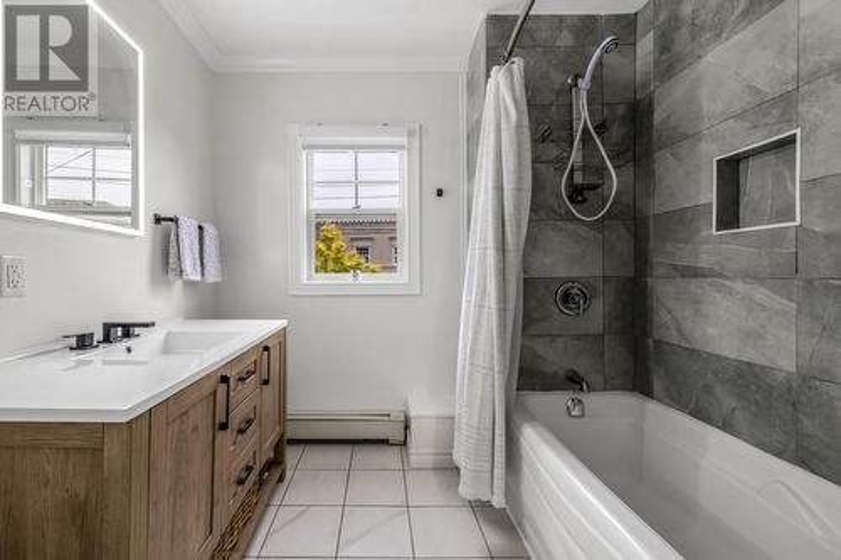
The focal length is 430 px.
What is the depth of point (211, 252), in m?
2.40
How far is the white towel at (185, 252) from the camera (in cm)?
211.1
